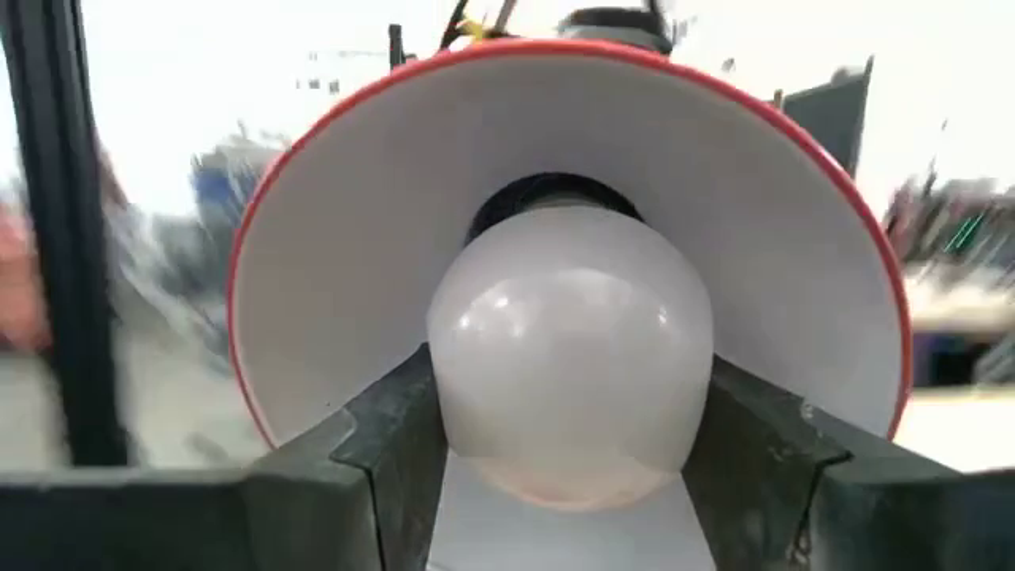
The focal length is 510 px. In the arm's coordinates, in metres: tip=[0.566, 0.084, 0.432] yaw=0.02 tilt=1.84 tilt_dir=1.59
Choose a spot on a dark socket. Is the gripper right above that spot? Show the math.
Dark socket: at (554, 191)
Where the gripper would land: (556, 372)
Error right in the image ~ 0.000 m
Error up in the image ~ 0.006 m
Image right, in the arm's axes = (cos(yaw), sin(yaw)) = (cos(0.02), sin(0.02)) = (1.000, 0.020)
Image up, in the arm's axes = (-sin(yaw), cos(yaw)) = (-0.020, 1.000)
Move = error right * image right + error up * image up = 0.000 * (1.000, 0.020) + 0.006 * (-0.020, 1.000) = (0.000, 0.006) m
New position = tip + move = (0.566, 0.084) + (0.000, 0.006) = (0.566, 0.090) m
Length of the move = sqrt(0.000**2 + 0.006**2) = 0.006 m
Lined up (within 0.02 m)? 0.006 < 0.02, so yes
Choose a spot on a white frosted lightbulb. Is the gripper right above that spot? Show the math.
White frosted lightbulb: at (571, 352)
Where the gripper would land: (556, 372)
Error right in the image ~ -0.001 m
Error up in the image ~ -0.028 m (measured in the arm's xy plane; from this camera angle, the point appears above the landing spot)
Image right, in the arm's axes = (cos(yaw), sin(yaw)) = (cos(0.02), sin(0.02)) = (1.000, 0.020)
Image up, in the arm's axes = (-sin(yaw), cos(yaw)) = (-0.020, 1.000)
Move = error right * image right + error up * image up = -0.001 * (1.000, 0.020) + (-0.028) * (-0.020, 1.000) = (0.000, -0.028) m
New position = tip + move = (0.566, 0.084) + (0.000, -0.028) = (0.566, 0.056) m
Length of the move = sqrt(0.000**2 + (-0.028)**2) = 0.028 m
Lined up (within 0.02 m)? 0.028 >= 0.02, so no
